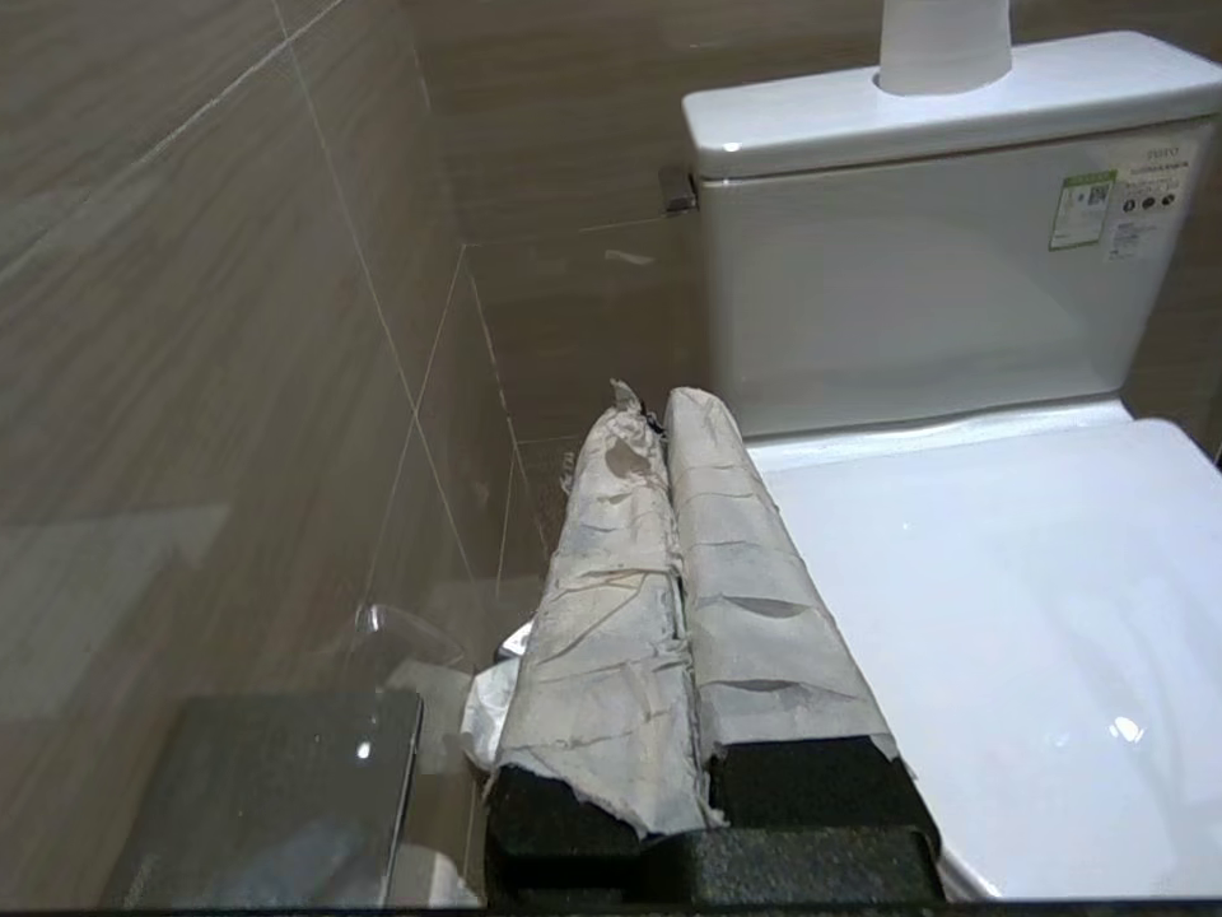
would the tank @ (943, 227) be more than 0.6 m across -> no
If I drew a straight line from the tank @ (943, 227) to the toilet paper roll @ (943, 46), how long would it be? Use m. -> approx 0.144 m
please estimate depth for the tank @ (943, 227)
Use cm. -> Around 70.3 cm.
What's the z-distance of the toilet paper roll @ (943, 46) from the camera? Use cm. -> It's roughly 67.2 cm from the lens.
